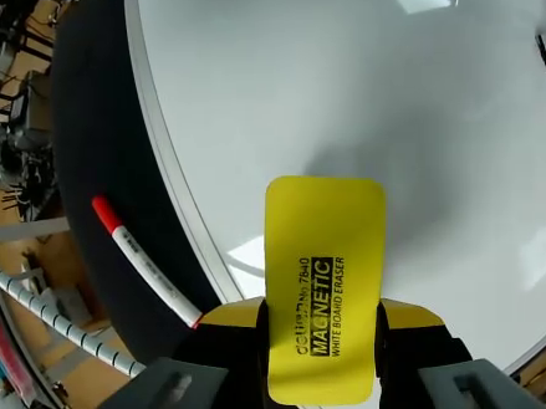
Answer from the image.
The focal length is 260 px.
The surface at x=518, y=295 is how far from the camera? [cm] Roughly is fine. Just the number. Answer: 13
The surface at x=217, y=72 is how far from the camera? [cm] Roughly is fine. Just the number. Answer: 17
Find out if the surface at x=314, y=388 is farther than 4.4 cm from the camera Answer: Yes.
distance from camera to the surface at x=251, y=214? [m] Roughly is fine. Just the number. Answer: 0.17
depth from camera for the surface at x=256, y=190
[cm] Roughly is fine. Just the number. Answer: 17
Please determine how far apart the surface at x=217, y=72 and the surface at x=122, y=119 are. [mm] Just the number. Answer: 97
